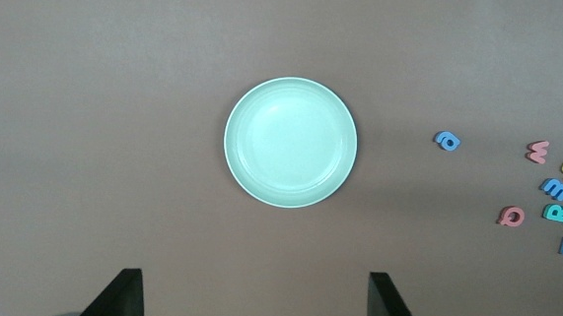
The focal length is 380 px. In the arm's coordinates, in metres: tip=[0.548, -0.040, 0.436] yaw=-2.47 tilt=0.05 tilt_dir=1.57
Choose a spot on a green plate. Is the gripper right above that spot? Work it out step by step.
Green plate: pixel (290, 143)
Going straight down, the gripper lands at: (284, 149)
Offset right in the image ≈ 0.009 m
Offset up in the image ≈ 0.010 m
Image right, in the arm's axes = (cos(yaw), sin(yaw)) = (cos(-2.47), sin(-2.47)) = (-0.783, -0.622)
Image up, in the arm's axes = (-sin(yaw), cos(yaw)) = (0.622, -0.783)
Move = offset right × image right + offset up × image up = 0.009 × (-0.783, -0.622) + 0.010 × (0.622, -0.783) = (-0.001, -0.013) m
New position = tip + move = (0.548, -0.040) + (-0.001, -0.013) = (0.547, -0.053) m
Distance to move = √((-0.001)² + (-0.013)²) = 0.013 m
Lined up (within 0.02 m)? 0.013 < 0.02, so yes
